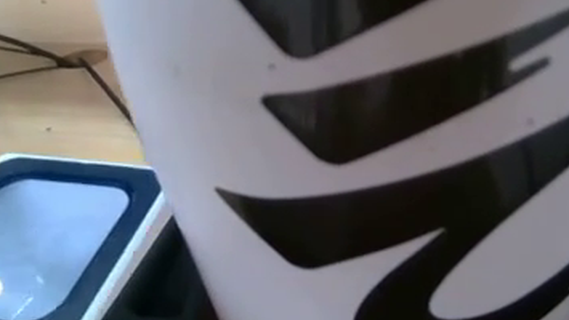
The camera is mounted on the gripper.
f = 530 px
[INFO] closest to lens, the point at (x=411, y=229) or the point at (x=125, y=316): point at (x=411, y=229)
[INFO] the point at (x=290, y=314) depth estimate (centimetres): 6.9
[INFO] deeper object, the point at (x=262, y=87) vs the point at (x=47, y=253): point at (x=47, y=253)
[INFO] range to the point at (x=499, y=295) (centimetres): 6.3
